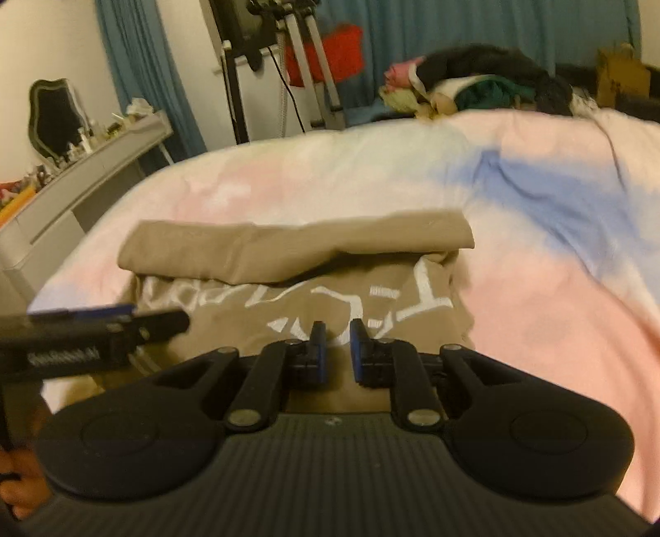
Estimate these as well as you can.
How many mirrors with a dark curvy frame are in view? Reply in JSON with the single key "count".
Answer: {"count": 1}
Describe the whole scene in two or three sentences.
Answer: A black gripper reaches over a bed with a pastel tie-dye cover, where a folded tan garment with white markings lies. Behind the bed are a pile of clothes, tripod-like legs and blue curtains. A white dressing table with a mirror and small items stands to the left.
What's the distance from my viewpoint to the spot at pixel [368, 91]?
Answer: 51.4 in
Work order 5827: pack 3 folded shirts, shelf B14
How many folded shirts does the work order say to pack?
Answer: 3 folded shirts
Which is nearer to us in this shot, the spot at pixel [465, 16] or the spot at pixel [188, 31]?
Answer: The spot at pixel [465, 16]
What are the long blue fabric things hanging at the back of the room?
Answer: They are curtains.
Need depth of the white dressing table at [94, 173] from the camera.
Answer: 44.6 in
